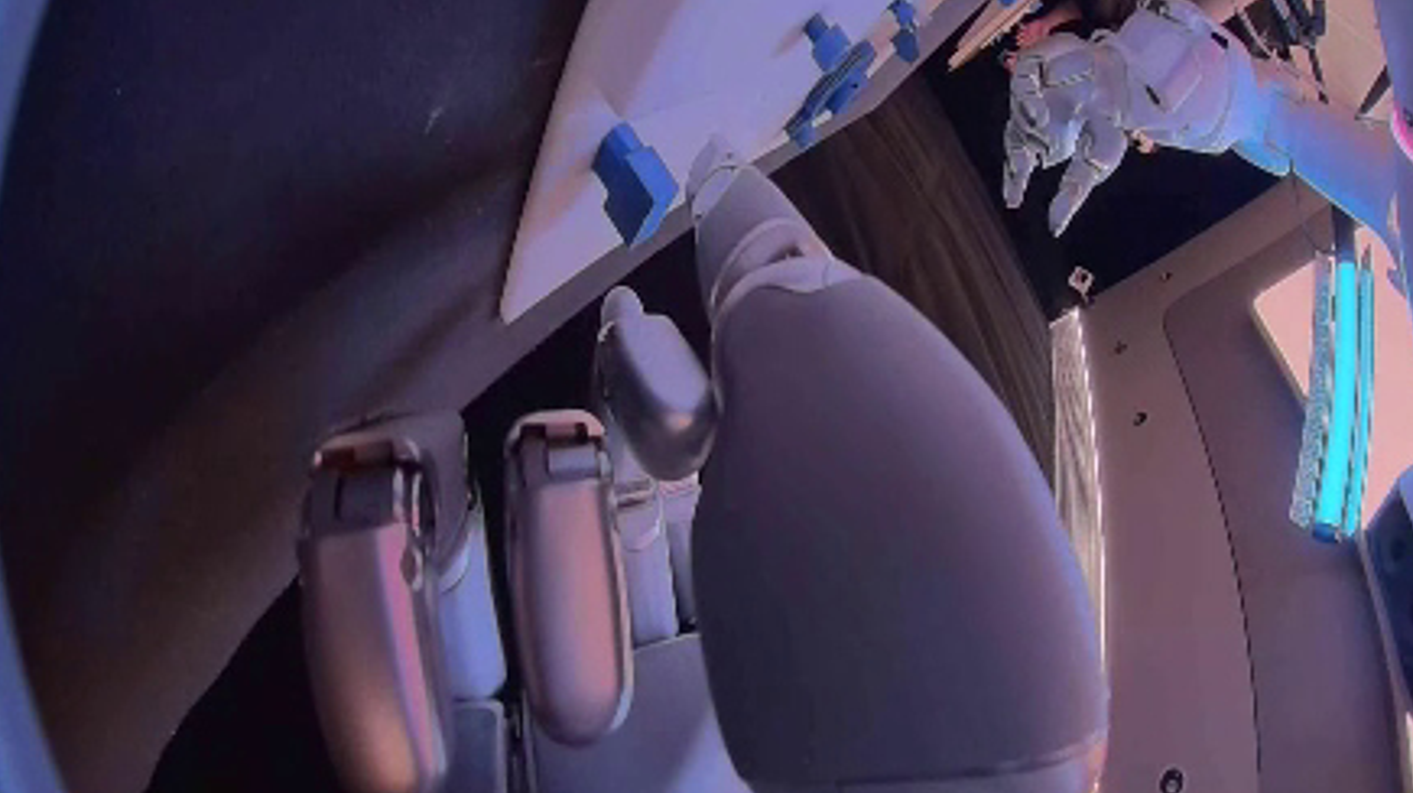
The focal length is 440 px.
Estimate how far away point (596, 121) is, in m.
0.117
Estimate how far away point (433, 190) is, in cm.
9.0
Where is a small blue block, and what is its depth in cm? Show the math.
Location: (641, 193)
Edge pixels: (604, 202), (660, 162)
Size in pixels = √((660 − 604)² + (202 − 162)²) = 69 px
Physical size ≈ 2.1 cm
Distance from the camera = focal length × physical size ÷ size in pixels = 440 × 2.1 ÷ 69 = 13.4 cm
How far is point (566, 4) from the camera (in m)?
0.080
